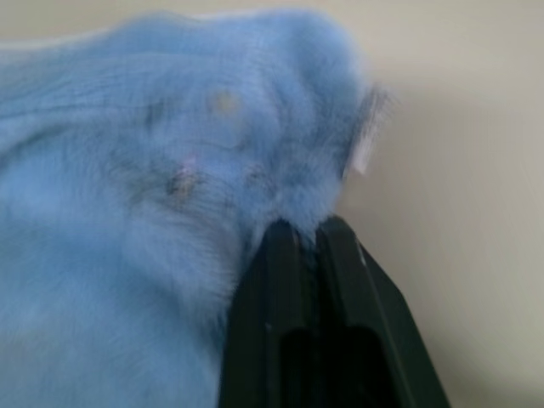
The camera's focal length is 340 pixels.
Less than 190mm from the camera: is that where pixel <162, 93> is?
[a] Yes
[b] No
a
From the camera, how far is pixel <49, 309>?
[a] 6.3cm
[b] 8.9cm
b
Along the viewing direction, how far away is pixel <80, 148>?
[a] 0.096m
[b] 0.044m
a
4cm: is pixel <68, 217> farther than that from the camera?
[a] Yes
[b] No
a
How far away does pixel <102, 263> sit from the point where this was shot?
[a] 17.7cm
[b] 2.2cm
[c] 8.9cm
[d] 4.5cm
c
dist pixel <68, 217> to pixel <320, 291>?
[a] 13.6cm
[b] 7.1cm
b
